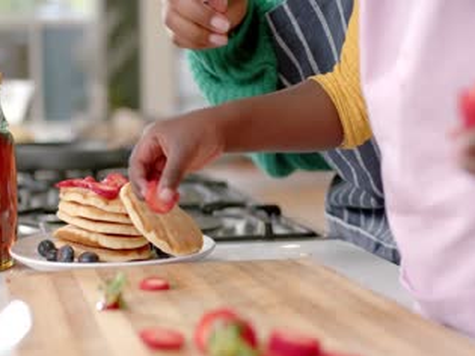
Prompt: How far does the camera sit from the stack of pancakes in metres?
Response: 1.54

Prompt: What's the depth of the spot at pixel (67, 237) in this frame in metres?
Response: 1.56

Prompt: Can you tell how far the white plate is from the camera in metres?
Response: 1.51

